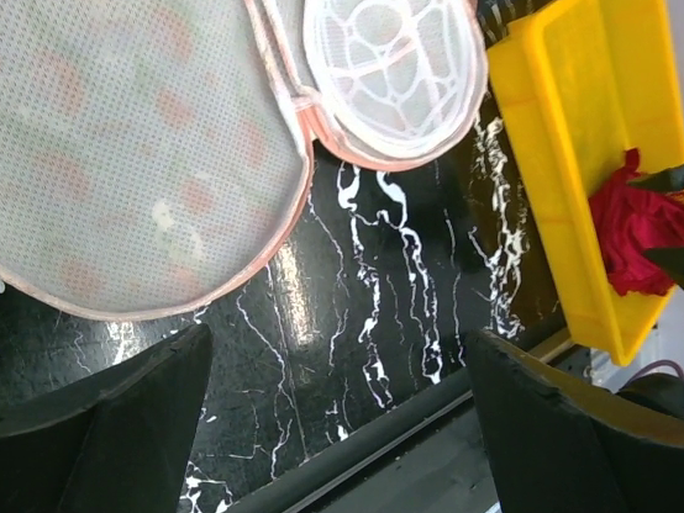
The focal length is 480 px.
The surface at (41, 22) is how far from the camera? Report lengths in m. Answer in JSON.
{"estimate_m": 0.235}
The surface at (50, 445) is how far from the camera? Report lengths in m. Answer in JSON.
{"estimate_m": 0.067}
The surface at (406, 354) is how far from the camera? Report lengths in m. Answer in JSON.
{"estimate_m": 0.398}
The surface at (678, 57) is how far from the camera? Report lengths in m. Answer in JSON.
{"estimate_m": 0.597}
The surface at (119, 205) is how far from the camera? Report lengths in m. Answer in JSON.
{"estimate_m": 0.261}
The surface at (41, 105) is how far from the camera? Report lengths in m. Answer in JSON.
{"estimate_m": 0.237}
